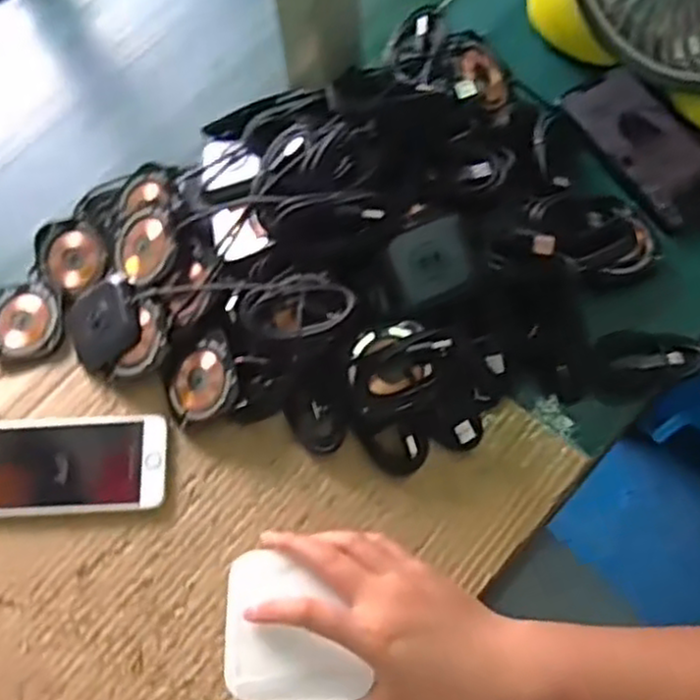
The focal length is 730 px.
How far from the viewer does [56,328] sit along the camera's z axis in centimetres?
54.4

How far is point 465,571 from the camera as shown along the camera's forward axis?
18.24 inches

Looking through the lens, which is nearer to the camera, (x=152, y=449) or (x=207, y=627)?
(x=207, y=627)

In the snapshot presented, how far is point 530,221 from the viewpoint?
20.16 inches

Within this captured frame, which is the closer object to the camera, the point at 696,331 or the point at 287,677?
the point at 287,677

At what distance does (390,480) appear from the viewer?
0.48 m

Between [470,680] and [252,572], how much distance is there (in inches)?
5.68

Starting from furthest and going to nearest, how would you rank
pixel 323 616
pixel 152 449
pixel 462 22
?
pixel 462 22
pixel 152 449
pixel 323 616

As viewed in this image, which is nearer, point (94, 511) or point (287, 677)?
point (287, 677)

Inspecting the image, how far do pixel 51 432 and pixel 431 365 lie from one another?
26.4cm

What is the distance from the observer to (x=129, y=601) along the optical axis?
45.7 cm

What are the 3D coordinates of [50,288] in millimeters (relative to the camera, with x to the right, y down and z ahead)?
(-223, -43, 557)

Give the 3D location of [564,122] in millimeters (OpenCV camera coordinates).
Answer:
(170, -176, 610)

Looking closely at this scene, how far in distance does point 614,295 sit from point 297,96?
0.27 meters

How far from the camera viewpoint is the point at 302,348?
48.6 centimetres

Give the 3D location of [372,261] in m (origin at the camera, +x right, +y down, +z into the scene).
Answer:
(0.015, -0.055, 0.495)

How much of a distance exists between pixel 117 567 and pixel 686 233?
1.548ft

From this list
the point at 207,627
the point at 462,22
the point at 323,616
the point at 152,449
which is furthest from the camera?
the point at 462,22

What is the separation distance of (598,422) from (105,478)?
33.8cm

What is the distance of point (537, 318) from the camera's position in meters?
0.51

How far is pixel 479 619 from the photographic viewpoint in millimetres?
418

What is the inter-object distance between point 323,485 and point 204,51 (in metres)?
0.44

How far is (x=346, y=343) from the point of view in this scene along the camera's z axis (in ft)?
1.62
